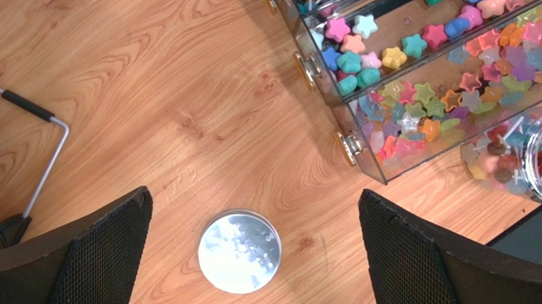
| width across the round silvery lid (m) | 0.083 |
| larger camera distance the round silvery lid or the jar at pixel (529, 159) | round silvery lid |
